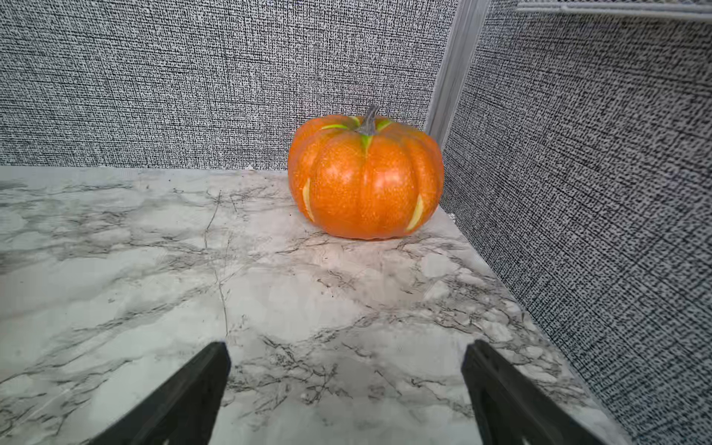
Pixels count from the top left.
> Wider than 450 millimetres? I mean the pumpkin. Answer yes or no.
No.
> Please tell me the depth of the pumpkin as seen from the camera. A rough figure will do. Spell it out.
Two hundred seventy-four millimetres.
